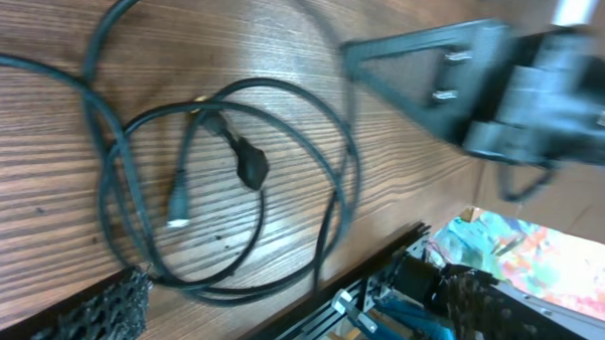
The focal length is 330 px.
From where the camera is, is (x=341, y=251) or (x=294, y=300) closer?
(x=294, y=300)

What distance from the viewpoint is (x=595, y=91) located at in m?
0.16

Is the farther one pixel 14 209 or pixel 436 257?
pixel 436 257

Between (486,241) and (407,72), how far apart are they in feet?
7.94

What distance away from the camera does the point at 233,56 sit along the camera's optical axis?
236mm

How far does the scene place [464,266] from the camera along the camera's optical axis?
48.8cm

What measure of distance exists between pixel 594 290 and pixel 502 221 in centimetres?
56.7

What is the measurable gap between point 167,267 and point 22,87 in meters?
0.15

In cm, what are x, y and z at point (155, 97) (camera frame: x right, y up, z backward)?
(-9.2, 4.6, -20.4)

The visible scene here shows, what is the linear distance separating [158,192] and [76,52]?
9.6 centimetres

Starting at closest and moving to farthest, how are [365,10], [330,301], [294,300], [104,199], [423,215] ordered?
1. [104,199]
2. [365,10]
3. [294,300]
4. [330,301]
5. [423,215]

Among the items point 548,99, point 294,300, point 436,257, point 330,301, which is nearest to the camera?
point 548,99

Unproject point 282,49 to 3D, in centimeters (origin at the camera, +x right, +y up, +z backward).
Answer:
(-1.6, 9.8, -26.7)

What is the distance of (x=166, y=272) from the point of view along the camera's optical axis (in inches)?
9.66

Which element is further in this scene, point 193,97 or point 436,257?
point 436,257

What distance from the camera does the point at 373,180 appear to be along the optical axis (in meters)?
0.45

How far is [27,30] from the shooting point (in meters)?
0.15

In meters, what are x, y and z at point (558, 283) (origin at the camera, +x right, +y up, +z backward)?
(1.549, -0.686, -1.948)

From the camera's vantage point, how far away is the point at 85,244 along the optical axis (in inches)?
7.78

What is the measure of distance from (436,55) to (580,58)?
0.06 metres

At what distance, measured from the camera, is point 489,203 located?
0.90 m

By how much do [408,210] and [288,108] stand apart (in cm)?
36.6

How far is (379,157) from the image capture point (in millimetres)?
438
